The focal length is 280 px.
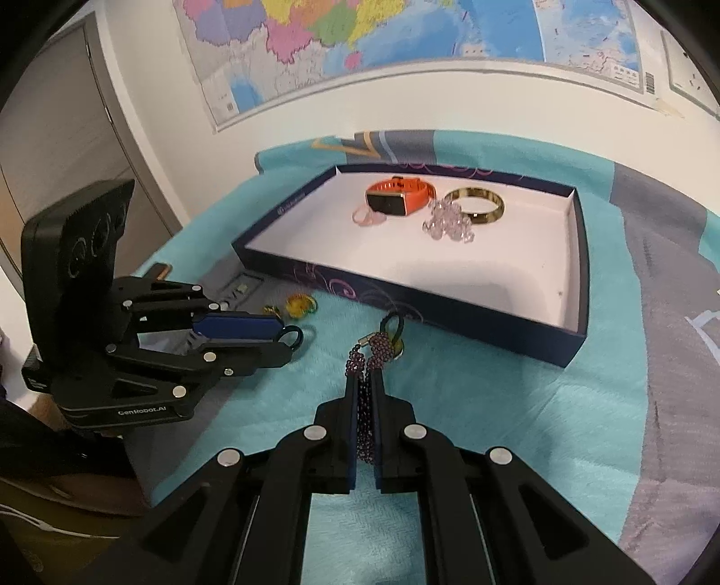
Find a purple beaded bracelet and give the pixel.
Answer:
[366, 356]

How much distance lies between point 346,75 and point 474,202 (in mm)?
309

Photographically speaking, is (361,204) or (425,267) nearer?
(425,267)

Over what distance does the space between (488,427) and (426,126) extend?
0.394 meters

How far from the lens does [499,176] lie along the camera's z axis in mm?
229

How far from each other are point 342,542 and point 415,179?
314 mm

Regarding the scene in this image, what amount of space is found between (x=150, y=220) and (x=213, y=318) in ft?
4.484

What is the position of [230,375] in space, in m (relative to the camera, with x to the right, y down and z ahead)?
(-0.072, 0.035, 0.137)

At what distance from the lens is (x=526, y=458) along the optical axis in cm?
10.2

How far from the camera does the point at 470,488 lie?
0.065m

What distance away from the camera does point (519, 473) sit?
56 millimetres

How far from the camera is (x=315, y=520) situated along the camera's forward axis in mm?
107

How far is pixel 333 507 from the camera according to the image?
4.36 inches

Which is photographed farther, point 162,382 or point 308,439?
point 162,382

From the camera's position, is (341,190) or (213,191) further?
(213,191)

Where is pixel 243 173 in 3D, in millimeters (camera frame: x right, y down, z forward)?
(-334, -391, 665)

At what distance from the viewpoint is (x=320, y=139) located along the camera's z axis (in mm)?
436

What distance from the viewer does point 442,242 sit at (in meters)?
0.218
